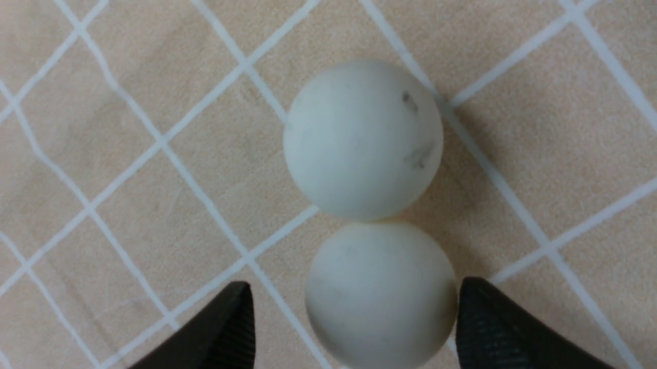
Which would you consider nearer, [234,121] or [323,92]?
[323,92]

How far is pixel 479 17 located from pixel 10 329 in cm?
19.5

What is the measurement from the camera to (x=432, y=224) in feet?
0.422

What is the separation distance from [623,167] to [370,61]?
0.068 m

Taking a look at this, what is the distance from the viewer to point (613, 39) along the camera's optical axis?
0.360 feet

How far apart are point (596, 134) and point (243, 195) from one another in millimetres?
97

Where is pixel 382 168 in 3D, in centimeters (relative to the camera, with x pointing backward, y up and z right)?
(-9.3, 0.5, 0.9)

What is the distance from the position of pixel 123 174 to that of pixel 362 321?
0.096 metres

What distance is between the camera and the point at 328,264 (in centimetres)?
10.6

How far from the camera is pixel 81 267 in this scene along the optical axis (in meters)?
0.162

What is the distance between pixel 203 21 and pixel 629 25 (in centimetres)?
11.0

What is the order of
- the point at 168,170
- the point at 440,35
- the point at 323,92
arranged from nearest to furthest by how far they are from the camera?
the point at 323,92
the point at 440,35
the point at 168,170

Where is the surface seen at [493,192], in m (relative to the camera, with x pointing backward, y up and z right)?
(-0.123, 0.000, 0.041)

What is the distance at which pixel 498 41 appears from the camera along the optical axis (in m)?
0.116

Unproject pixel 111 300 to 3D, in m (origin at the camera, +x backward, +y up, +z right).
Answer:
(-0.161, -0.037, -0.078)

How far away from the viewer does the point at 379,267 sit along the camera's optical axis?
0.330 ft

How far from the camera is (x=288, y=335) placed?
14.6cm

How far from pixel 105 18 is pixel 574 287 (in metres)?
0.155

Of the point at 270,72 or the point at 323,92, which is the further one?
the point at 270,72

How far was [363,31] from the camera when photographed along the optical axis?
0.124 metres

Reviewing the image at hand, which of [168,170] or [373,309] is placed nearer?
[373,309]

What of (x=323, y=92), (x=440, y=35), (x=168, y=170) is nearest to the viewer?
(x=323, y=92)

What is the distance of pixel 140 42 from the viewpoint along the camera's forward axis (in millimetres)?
141
